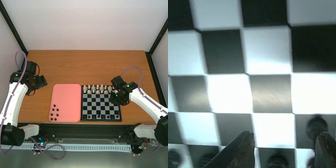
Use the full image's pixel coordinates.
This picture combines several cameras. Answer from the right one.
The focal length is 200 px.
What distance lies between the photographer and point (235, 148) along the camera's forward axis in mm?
77

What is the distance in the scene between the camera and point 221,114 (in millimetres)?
166

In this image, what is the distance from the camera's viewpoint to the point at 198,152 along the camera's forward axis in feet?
0.617

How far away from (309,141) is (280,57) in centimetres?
7.0

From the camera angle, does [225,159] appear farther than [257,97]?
No

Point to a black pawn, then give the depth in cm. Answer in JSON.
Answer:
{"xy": [318, 126], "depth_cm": 14.3}

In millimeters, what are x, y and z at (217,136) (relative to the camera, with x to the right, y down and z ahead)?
(-27, 43, 176)

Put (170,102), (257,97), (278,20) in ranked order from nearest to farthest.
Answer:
(278,20) < (257,97) < (170,102)

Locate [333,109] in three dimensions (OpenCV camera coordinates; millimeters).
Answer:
(58, 18, 140)

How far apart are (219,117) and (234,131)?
0.017 meters

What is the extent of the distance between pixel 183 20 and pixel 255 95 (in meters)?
0.072

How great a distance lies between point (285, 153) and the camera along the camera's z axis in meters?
0.165

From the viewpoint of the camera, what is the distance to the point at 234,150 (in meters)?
0.075

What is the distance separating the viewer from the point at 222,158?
0.070 m

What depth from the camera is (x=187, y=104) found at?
0.561 ft

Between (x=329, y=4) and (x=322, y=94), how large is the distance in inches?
2.35

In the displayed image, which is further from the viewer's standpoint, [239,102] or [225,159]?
[239,102]

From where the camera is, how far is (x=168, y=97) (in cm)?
17.4
